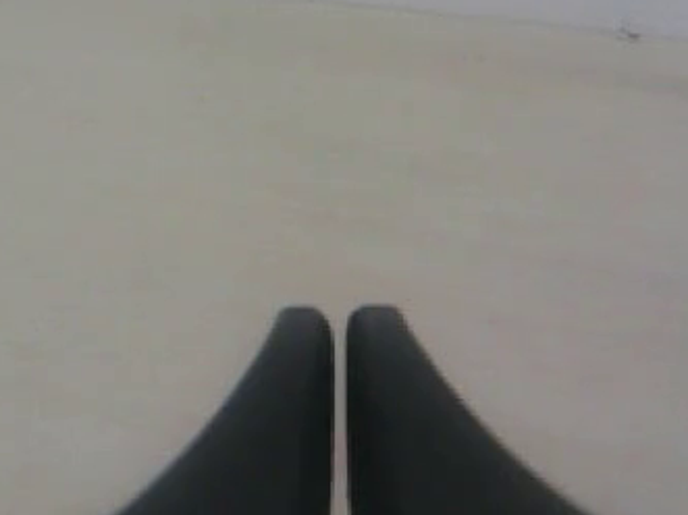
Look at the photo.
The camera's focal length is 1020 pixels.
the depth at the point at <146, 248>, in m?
0.47 m.

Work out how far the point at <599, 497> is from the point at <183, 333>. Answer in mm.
172 mm.

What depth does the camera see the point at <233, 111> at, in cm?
58 cm.

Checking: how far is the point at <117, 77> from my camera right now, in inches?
24 in.

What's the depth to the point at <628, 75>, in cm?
63 cm.

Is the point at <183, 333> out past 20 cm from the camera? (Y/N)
Y.

